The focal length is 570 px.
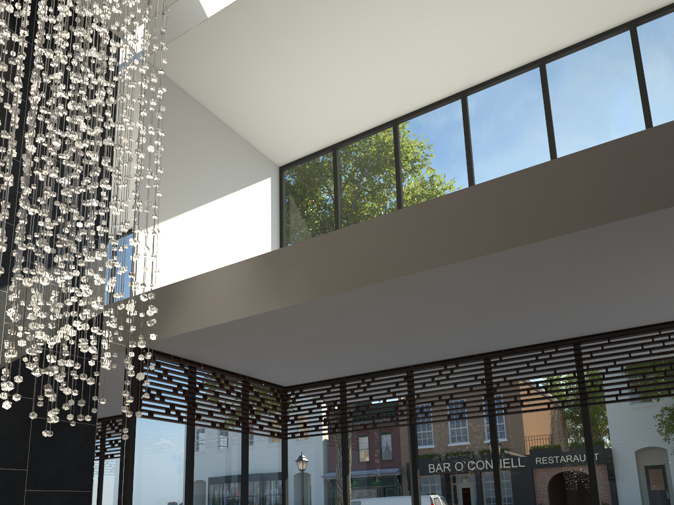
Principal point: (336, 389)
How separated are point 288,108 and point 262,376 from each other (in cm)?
320

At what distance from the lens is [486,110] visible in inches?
249

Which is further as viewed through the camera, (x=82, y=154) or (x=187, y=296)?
(x=187, y=296)

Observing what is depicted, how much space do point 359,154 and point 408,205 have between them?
1.11 meters

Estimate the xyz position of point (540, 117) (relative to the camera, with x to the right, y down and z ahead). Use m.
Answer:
(2.15, -2.86, 5.98)

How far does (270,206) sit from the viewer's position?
752cm

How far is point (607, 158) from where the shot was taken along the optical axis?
10.7 ft

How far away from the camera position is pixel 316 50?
19.3ft

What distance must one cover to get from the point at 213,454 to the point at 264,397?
114 cm

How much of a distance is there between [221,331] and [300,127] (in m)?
3.55

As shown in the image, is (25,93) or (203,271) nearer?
(25,93)

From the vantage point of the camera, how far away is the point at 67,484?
4.54 metres

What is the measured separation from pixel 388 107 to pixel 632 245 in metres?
4.26

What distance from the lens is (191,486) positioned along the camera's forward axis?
18.3ft

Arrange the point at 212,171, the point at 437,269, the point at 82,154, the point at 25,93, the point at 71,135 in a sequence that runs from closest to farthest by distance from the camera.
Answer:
the point at 71,135
the point at 437,269
the point at 82,154
the point at 25,93
the point at 212,171

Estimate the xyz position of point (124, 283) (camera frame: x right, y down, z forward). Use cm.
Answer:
(-198, -98, 530)

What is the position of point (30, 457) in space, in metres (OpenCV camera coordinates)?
(-2.33, 0.52, 4.32)

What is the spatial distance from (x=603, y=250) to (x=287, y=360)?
324cm

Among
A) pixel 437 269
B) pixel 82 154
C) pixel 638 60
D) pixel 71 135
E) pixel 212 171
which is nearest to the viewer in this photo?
pixel 71 135

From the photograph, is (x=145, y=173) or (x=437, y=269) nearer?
(x=437, y=269)

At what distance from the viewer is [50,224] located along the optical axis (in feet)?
9.92

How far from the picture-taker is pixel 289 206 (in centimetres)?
765

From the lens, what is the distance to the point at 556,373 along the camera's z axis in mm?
5386
